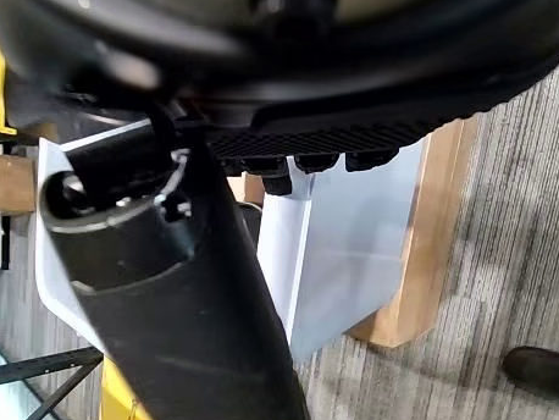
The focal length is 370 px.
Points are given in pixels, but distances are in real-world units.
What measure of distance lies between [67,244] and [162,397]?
0.040 m

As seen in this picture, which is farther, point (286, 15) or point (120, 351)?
point (120, 351)

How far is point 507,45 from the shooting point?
5.3 centimetres

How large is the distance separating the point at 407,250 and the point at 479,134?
0.220m

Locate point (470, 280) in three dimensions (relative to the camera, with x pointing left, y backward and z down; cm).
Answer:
(-29.8, -57.2, 11.1)

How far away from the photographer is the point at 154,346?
7.0 cm

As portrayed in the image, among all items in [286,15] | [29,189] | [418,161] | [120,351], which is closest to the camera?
[286,15]

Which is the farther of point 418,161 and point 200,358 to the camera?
point 418,161

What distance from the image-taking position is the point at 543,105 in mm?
537

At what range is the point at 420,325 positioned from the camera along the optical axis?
608 millimetres

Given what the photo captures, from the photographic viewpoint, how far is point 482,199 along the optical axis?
1.876 feet

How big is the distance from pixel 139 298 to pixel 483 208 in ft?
1.991

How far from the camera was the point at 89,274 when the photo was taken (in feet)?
0.205

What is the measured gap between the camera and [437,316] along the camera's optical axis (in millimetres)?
597

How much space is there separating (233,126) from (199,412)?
0.204 ft

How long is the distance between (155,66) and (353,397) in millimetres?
750

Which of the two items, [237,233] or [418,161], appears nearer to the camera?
[237,233]

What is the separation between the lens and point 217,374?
0.075 metres

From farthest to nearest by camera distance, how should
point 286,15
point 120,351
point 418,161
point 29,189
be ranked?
point 29,189
point 418,161
point 120,351
point 286,15

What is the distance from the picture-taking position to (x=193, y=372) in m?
0.074

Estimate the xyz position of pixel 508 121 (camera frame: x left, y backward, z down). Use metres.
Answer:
(-0.332, -0.560, -0.126)

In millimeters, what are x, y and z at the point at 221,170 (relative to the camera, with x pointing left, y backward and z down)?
(11, -71, -7)
